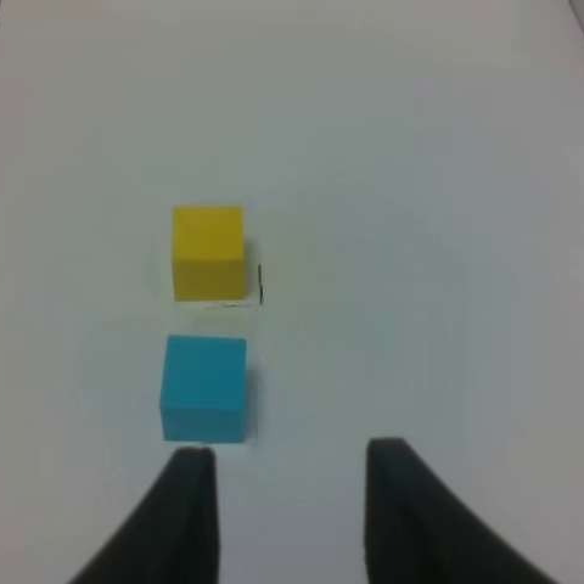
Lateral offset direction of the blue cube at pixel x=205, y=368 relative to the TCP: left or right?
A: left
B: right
A

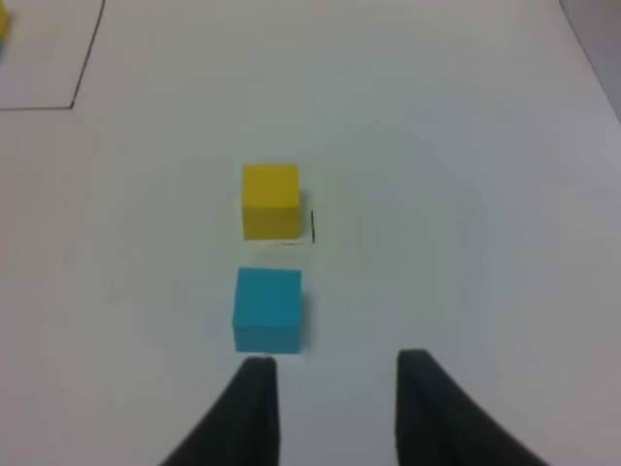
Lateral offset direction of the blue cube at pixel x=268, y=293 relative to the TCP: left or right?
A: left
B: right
A

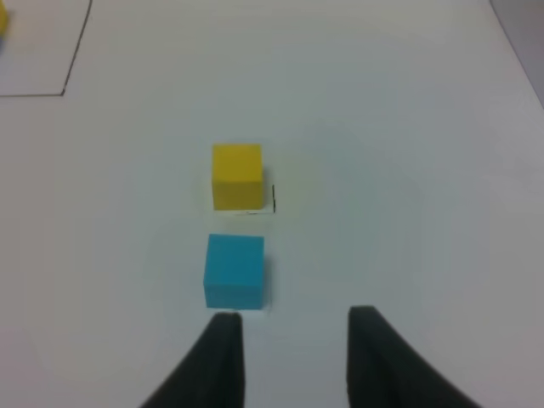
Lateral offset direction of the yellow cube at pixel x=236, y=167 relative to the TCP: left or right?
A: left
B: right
A

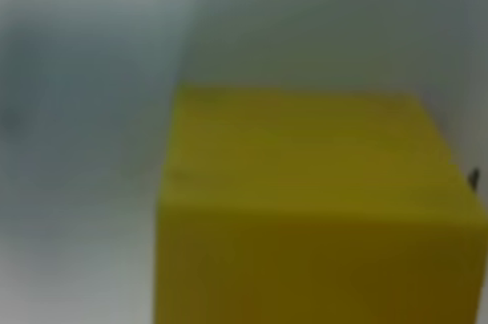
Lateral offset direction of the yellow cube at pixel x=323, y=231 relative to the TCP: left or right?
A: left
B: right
B

